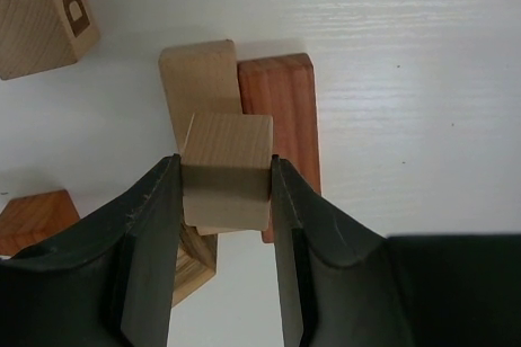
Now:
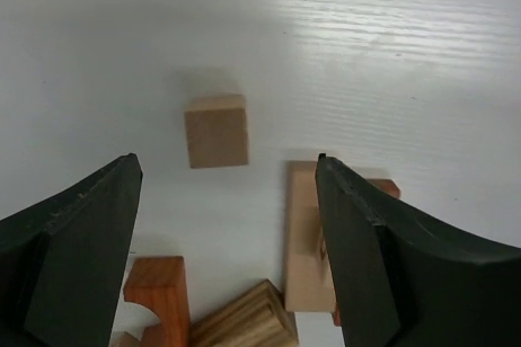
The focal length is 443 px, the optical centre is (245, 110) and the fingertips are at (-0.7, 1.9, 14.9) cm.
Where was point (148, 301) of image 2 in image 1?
[11, 250]
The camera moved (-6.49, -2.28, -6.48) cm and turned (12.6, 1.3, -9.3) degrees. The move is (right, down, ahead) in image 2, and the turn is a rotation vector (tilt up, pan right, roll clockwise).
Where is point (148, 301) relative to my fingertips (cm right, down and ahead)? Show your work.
In image 1: (11, 250)
Lens distortion: small
With the camera's turn undone = (11, 250) rotated by (-12.6, -1.3, 9.3) degrees = (-54, 323)
Parallax in x = -54 - 148 = -202 px
Pixels from centre = -54 - 245 = -299 px
Depth = (focal length * move right - pixels from centre * move ahead) / parallax = (443 * (-6.49) - (-299) * (-6.48)) / (-202) = (-2875.07 - 1937.52) / (-202) = -4812.59 / (-202) = 23.8 cm
Right of the camera = (x - centre x) * depth / focal length = (148 - 245) * 23.8 / 443 = -5.2 cm
Down from the camera = (y - centre y) * depth / focal length = (301 - 110) * 23.8 / 443 = 10.3 cm
Offset = (right, down, depth) - fingertips = (-5.2, 10.3, 23.8) - (-0.7, 1.9, 14.9) = (-4.5, 8.4, 8.9) cm
Between the fingers? no
